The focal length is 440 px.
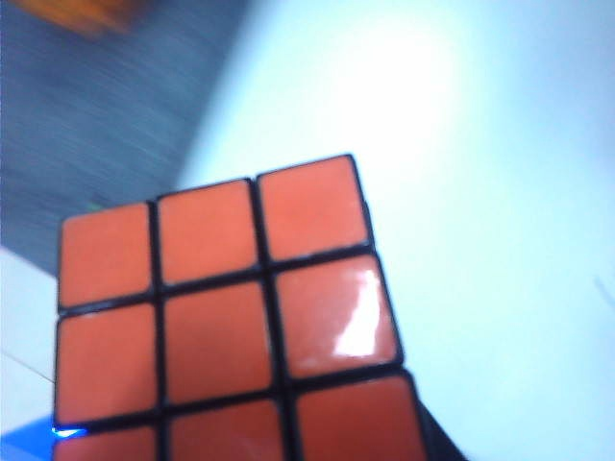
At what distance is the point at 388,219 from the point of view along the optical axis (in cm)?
32.0

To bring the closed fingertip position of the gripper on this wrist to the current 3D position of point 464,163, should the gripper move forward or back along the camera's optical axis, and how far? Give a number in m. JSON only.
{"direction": "forward", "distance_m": 0.212}

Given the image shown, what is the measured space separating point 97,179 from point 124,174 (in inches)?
0.91

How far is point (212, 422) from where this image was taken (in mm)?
72

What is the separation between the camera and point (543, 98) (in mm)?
296

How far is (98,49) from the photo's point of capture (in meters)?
0.345

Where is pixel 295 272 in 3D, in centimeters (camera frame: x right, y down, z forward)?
(-0.3, 0.8, 7.9)

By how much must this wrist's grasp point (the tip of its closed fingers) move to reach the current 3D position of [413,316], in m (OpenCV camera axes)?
(0.082, 0.027, 0.223)

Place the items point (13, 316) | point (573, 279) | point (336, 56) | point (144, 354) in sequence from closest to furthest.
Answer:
point (144, 354) → point (573, 279) → point (336, 56) → point (13, 316)

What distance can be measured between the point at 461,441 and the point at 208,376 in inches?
11.84

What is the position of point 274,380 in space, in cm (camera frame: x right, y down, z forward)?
(-0.7, 2.6, 7.4)

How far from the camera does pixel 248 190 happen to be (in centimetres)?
8.5

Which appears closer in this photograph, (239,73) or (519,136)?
(519,136)

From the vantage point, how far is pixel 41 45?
0.356m

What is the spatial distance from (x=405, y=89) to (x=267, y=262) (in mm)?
269

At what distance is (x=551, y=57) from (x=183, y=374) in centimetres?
31.8

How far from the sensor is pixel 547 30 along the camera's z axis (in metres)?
0.294

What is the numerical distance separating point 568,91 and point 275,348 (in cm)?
30.1

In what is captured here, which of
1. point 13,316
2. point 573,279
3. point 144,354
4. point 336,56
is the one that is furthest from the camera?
point 13,316

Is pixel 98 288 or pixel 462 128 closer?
pixel 98 288

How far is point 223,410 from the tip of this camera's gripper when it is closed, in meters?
0.025

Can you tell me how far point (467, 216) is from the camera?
0.308 meters

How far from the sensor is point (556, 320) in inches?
11.74

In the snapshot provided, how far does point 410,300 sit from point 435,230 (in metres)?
0.054

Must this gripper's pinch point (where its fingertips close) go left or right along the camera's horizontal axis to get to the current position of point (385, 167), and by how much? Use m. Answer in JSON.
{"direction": "right", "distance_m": 0.062}

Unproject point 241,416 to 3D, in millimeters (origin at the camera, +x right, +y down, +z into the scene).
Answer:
(-12, 31, 72)

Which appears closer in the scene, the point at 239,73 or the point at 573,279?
the point at 573,279
